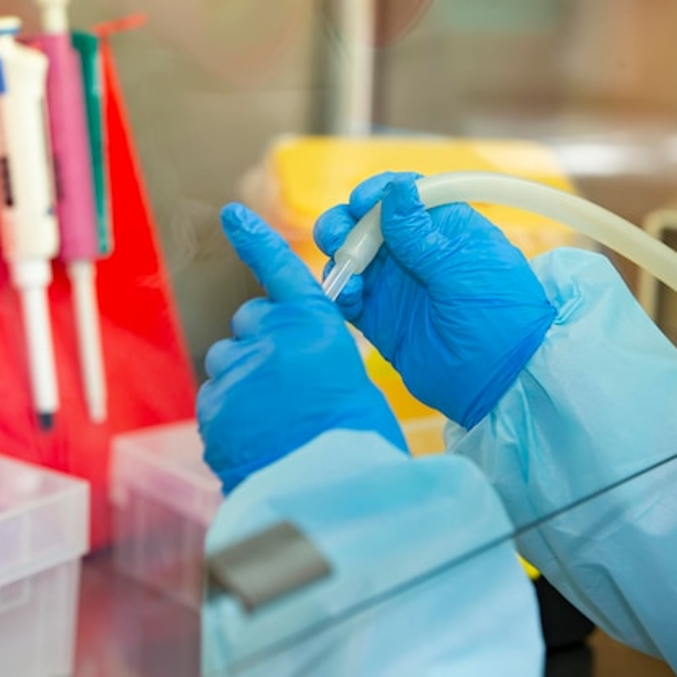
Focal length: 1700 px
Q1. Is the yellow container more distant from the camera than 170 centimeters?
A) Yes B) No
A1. B)

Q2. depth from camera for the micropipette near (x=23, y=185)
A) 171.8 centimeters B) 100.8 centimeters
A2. B)

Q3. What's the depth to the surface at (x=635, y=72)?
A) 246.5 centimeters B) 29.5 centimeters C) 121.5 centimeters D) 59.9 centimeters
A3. C)

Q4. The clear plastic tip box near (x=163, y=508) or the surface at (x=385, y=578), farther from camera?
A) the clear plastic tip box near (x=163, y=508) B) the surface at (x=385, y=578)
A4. A)

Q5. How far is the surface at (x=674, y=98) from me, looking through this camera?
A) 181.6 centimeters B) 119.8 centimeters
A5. B)

